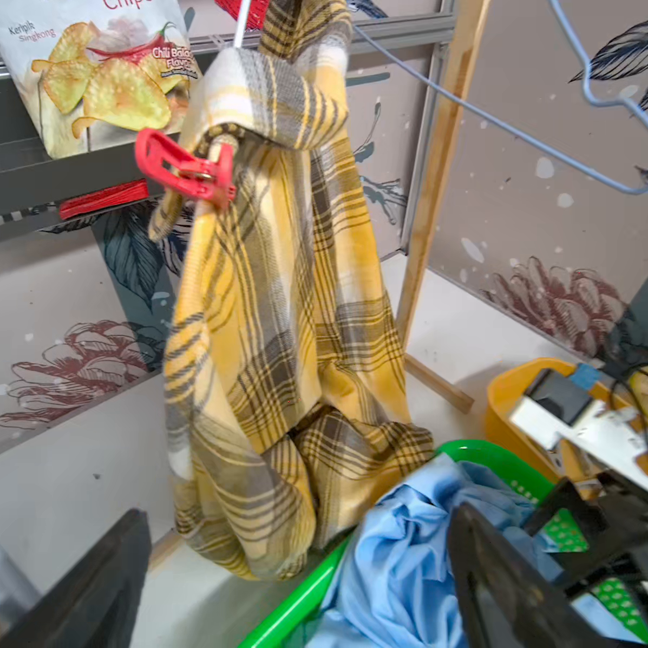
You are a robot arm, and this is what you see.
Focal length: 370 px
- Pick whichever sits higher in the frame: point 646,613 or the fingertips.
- the fingertips
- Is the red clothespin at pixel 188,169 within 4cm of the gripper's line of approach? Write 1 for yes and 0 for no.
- 0
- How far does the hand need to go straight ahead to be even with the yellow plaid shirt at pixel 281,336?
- about 17.7cm
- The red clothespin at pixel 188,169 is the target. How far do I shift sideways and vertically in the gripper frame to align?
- 3.6cm left / 7.3cm up
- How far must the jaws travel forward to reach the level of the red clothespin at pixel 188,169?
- about 7.1cm
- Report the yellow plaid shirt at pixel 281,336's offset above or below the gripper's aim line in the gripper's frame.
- 4.9cm down
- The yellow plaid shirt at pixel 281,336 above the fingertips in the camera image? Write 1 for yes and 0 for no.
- 1
